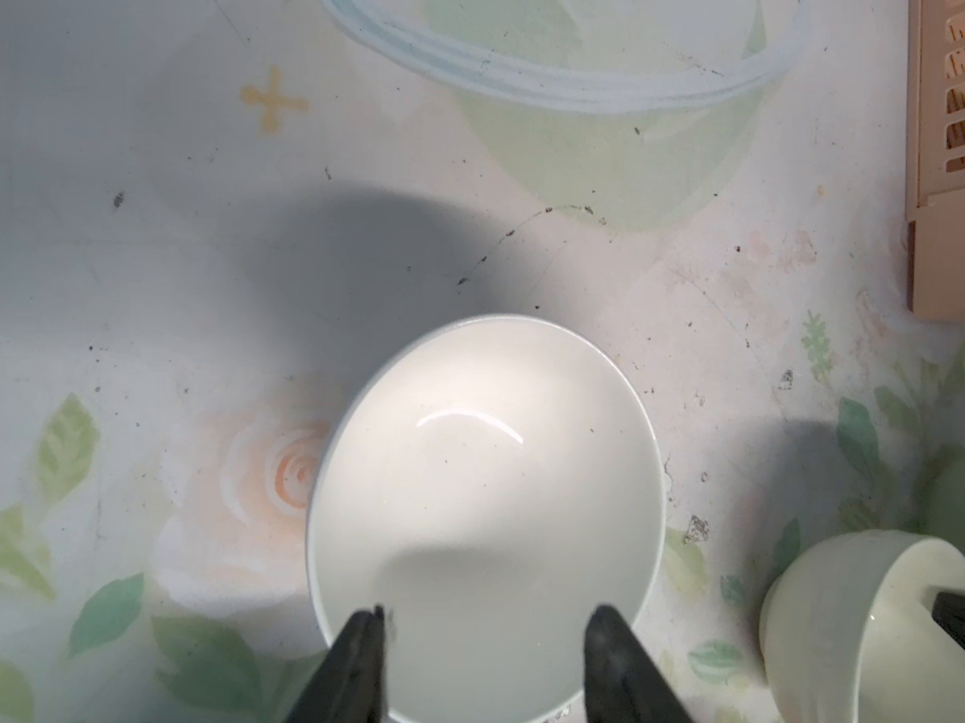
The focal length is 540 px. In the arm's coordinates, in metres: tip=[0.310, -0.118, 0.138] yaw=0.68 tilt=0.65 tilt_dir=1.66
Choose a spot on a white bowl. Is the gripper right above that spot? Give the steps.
White bowl: at (880, 689)
Where the gripper would land: (369, 480)
Gap right in the image ~ 0.255 m
Gap up in the image ~ -0.119 m
Image right, in the arm's axes = (cos(yaw), sin(yaw)) = (cos(0.68), sin(0.68)) = (0.778, 0.629)
Image up, in the arm's axes = (-sin(yaw), cos(yaw)) = (-0.629, 0.778)
Move = gap right * image right + gap up * image up = 0.255 * (0.778, 0.629) + (-0.119) * (-0.629, 0.778) = (0.273, 0.068) m
Target = tip + move = (0.310, -0.118) + (0.273, 0.068) = (0.583, -0.050) m
Distance to move = sqrt(0.273**2 + 0.068**2) = 0.281 m
Lined up (within 0.02 m)? 0.281 >= 0.02, so no
